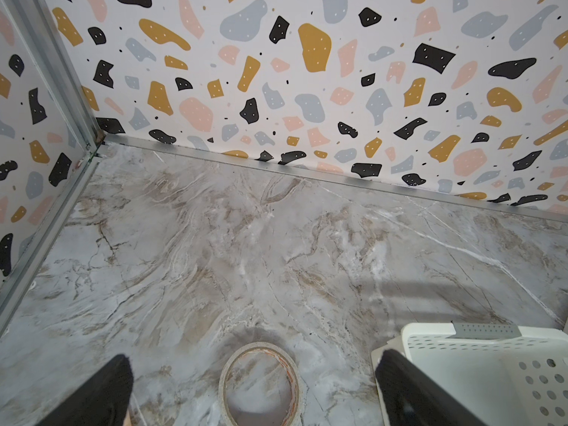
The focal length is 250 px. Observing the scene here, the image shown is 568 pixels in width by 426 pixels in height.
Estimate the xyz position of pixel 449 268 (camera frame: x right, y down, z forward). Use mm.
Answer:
(263, 85, 440)

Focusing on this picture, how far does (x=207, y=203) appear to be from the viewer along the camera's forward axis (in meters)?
0.401

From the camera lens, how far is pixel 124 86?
0.387m

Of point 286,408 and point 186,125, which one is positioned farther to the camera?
point 186,125

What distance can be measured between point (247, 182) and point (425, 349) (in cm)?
34.0

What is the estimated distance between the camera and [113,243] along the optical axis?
12.99 inches

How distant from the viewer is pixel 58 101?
36.4 centimetres

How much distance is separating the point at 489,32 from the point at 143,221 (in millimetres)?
509

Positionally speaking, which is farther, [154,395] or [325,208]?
[325,208]

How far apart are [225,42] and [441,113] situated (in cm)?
34.6

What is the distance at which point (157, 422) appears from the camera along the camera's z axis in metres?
0.243

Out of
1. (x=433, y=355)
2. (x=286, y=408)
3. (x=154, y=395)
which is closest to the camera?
(x=154, y=395)

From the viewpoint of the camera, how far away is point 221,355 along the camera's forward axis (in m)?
0.291

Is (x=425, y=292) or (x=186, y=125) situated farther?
(x=186, y=125)

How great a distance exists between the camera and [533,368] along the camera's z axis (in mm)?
338

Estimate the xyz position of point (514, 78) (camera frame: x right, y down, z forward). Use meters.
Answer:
(0.314, -0.173, 0.399)

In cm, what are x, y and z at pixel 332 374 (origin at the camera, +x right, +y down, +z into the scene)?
(5.8, 18.4, 31.1)

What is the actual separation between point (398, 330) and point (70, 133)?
23.67 inches

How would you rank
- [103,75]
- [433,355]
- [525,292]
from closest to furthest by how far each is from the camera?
1. [433,355]
2. [103,75]
3. [525,292]

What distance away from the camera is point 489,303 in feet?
1.383

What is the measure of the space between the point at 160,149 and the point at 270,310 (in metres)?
0.335

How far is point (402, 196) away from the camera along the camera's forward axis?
509 mm

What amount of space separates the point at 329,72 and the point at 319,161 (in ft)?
0.525
